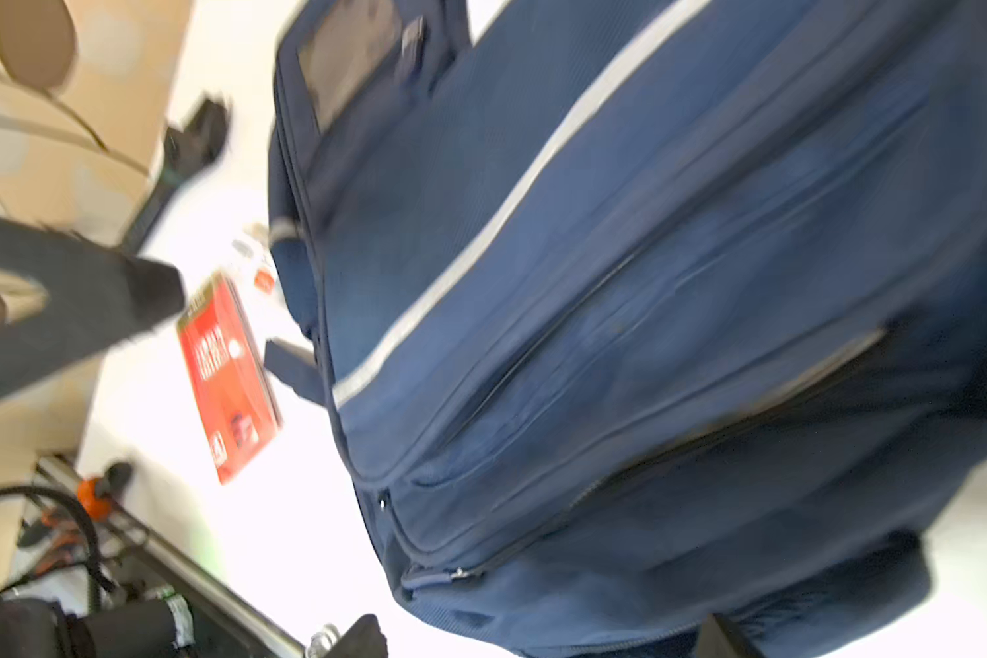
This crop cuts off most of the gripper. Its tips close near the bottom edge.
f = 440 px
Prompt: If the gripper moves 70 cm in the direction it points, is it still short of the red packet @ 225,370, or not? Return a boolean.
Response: False

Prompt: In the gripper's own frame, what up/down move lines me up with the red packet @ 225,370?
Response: Down 7.2 cm.

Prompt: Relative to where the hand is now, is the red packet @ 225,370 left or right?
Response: Left.

